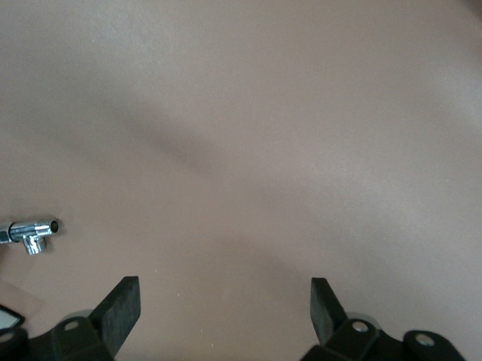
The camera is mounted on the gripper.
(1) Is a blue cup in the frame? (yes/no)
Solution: No
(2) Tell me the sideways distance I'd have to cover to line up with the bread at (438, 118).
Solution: Not in the image
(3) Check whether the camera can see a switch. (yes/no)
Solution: No
